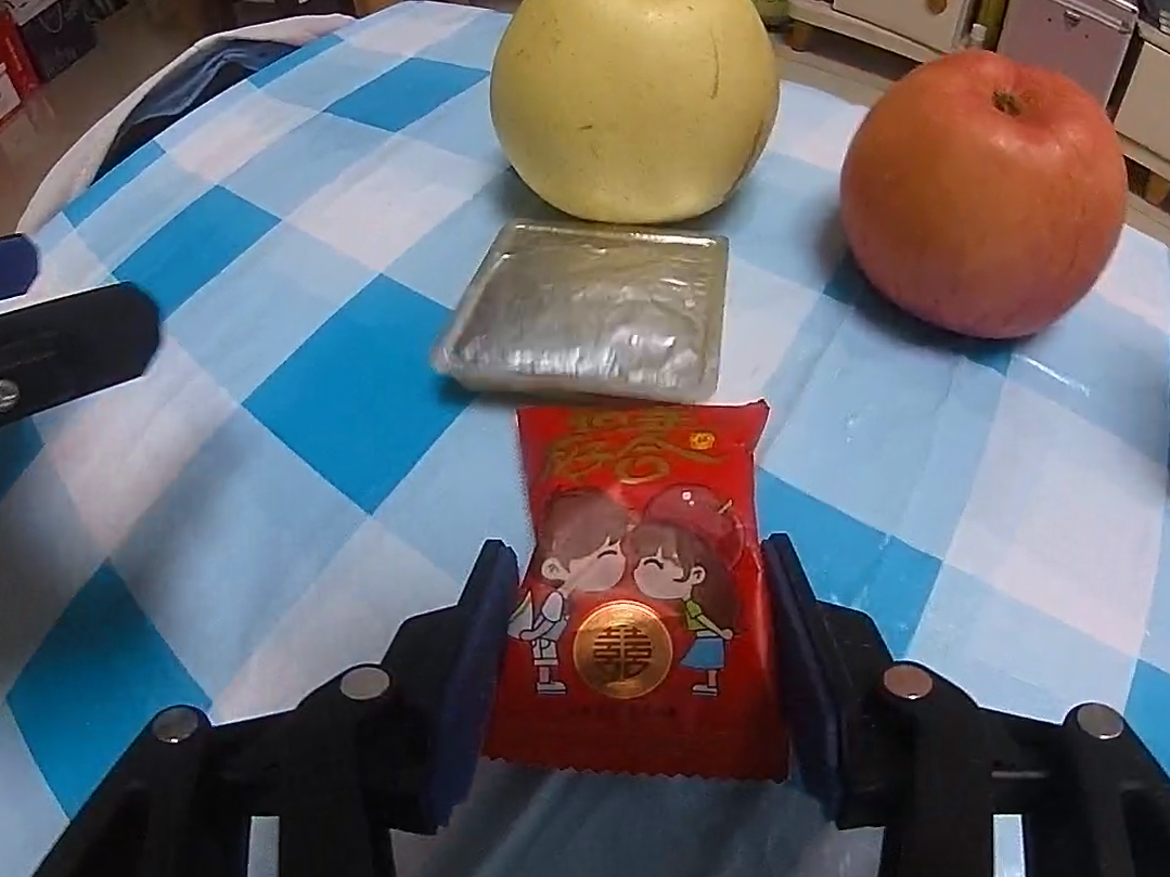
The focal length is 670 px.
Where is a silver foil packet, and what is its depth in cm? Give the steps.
Position in the image: (588, 326)
Edge pixels: (458, 302), (723, 321)
Apparent span = √((723 − 458)² + (321 − 302)²) = 266 px
True span ≈ 6.1 cm
Depth = focal length × true span / apparent span = 670 × 6.1 / 266 = 15.4 cm
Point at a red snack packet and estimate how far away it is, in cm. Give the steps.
Position in the image: (637, 592)
Edge pixels: (521, 591), (768, 591)
Apparent span = 768 − 521 = 247 px
True span ≈ 4.1 cm
Depth = focal length × true span / apparent span = 670 × 4.1 / 247 = 11.1 cm
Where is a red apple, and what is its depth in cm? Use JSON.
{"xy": [984, 191], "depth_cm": 12.5}
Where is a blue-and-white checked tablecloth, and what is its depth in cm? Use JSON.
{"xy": [918, 440], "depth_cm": 14.4}
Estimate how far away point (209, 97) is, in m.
0.27
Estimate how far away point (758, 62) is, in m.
0.15
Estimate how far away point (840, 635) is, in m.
0.09
